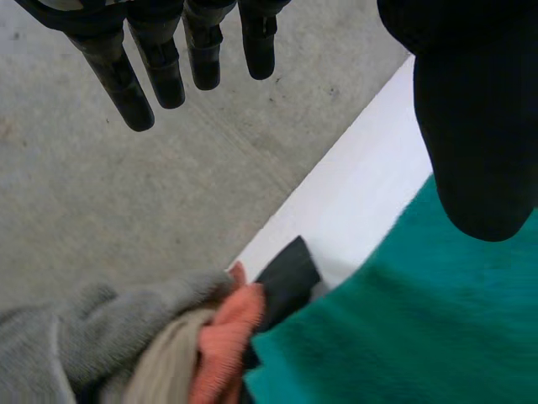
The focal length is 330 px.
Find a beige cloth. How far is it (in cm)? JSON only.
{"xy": [163, 374], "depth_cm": 23.0}
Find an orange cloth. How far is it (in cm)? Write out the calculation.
Location: (223, 340)
Opposite edges: (202, 329), (247, 342)
Size in pixels = sqrt((247 - 202)^2 + (342 - 329)^2) = 47 px
True size ≈ 4.0 cm
Depth = focal length * true size / size in pixels = 330 * 4.0 / 47 = 28.1 cm
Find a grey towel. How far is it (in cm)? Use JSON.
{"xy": [60, 347], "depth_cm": 23.1}
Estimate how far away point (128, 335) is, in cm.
25.0
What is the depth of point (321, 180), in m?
0.56
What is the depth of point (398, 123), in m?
0.48
